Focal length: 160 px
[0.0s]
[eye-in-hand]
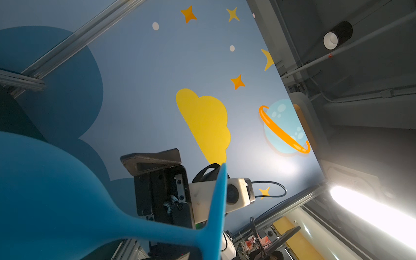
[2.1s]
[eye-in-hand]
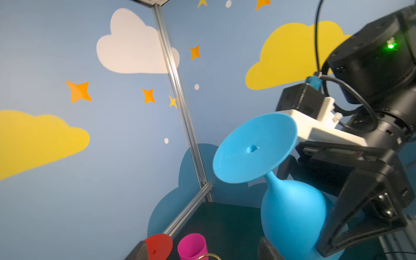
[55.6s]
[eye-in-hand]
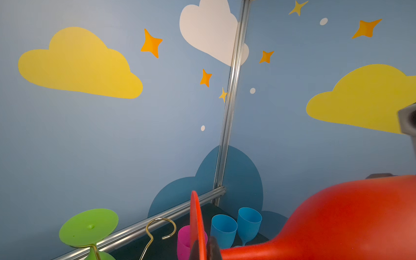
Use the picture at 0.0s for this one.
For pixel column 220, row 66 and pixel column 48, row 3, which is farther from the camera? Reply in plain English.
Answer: My answer is pixel column 220, row 66.
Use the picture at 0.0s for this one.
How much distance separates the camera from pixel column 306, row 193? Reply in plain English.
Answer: The depth is 0.758 m.
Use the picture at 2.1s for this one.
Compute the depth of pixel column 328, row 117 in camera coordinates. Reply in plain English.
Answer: Approximately 0.160 m.
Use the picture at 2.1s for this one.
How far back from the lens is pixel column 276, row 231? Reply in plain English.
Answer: It's about 0.151 m away.
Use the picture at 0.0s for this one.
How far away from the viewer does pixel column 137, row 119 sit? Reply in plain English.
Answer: Maybe 0.693 m.
